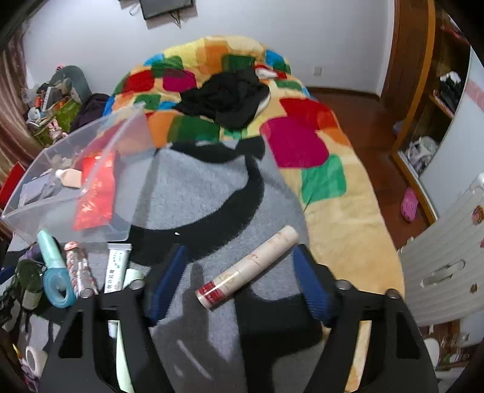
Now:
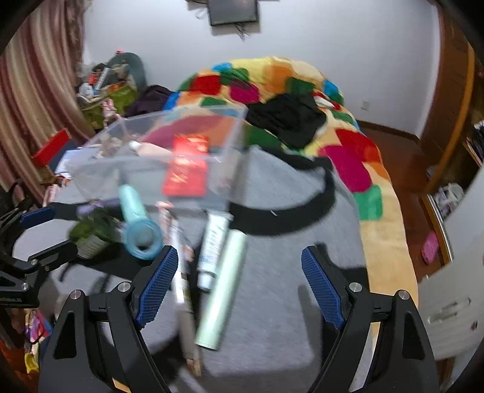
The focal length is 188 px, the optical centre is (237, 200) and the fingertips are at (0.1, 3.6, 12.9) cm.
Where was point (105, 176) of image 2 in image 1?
[36, 217]
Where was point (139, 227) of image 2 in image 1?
[50, 277]
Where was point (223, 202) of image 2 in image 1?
[127, 228]
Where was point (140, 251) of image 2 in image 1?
[59, 299]
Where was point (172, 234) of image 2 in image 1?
[78, 279]
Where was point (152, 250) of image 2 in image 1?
[66, 298]
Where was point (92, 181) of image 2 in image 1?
[27, 224]
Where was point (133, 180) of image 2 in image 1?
[54, 217]
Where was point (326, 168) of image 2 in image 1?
[250, 156]
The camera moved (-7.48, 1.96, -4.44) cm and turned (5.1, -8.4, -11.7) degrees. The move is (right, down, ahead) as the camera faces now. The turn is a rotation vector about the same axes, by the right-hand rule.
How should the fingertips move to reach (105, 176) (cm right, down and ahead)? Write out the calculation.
Match in image 1: (36, 217)
Lens distortion: too large to triangulate
Estimated depth ≈ 19.6 cm
Right of the camera ≈ -17.0 cm
Down from the camera ≈ -3.2 cm
Offset = (right, down, depth) − fingertips = (-17.0, -3.2, 19.6) − (0.1, 3.6, 12.9) = (-17.1, -6.8, 6.7) cm
Would the fingertips close on that exact spot? no
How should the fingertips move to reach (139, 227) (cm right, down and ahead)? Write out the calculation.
Match in image 1: (50, 277)
Lens distortion: too large to triangulate
Estimated depth ≈ 15.9 cm
Right of the camera ≈ -9.3 cm
Down from the camera ≈ 2.5 cm
Offset = (right, down, depth) − fingertips = (-9.3, 2.5, 15.9) − (0.1, 3.6, 12.9) = (-9.4, -1.1, 3.0) cm
Would the fingertips close on that exact spot? no
